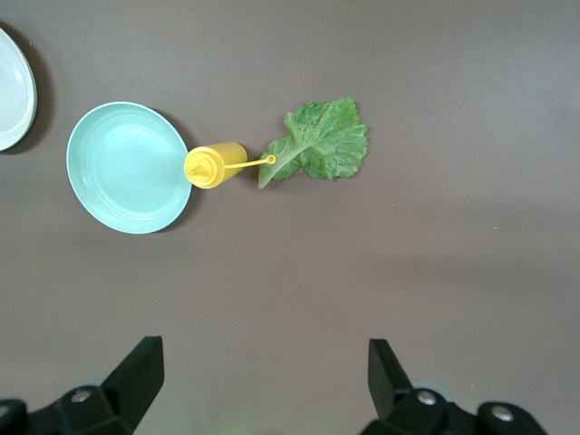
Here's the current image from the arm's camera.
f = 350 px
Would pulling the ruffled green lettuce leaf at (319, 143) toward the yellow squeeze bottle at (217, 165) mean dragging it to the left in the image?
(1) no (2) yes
2
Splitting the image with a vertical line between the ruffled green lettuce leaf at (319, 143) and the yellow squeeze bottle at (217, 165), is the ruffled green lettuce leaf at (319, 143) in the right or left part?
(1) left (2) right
2
